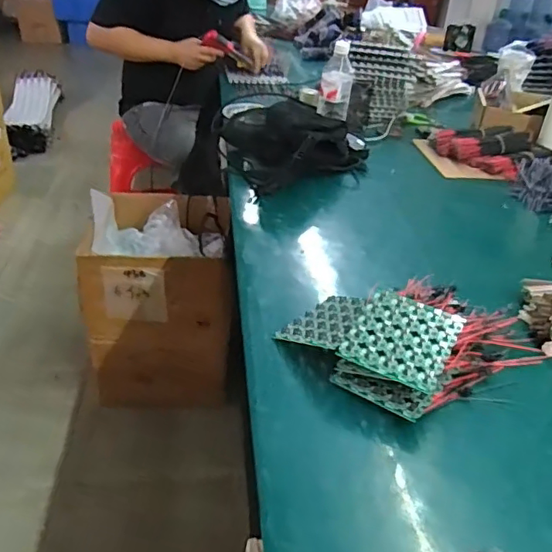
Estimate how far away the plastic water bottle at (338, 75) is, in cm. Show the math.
Edges: (344, 39), (330, 117)
True size ~ 18.5 cm
Size in the image = sqrt((344 - 330)**2 + (117 - 39)**2) = 79 px
Focal length ~ 560 px
Distance from the camera = focal length * true size / size in the image = 560 * 18.5 / 79 = 131.1 cm
